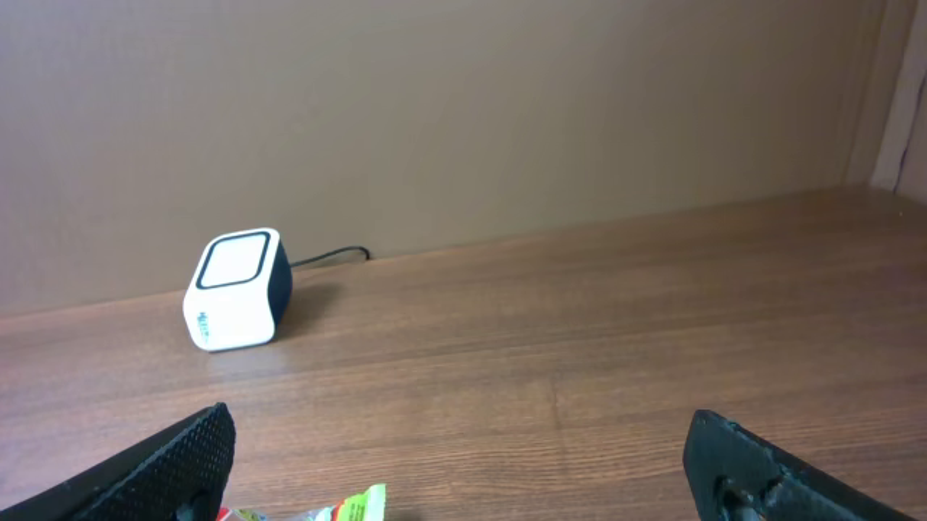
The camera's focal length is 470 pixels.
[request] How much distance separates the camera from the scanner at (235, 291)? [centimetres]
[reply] ~47.0 centimetres.
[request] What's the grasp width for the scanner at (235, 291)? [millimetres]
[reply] ~110 millimetres.
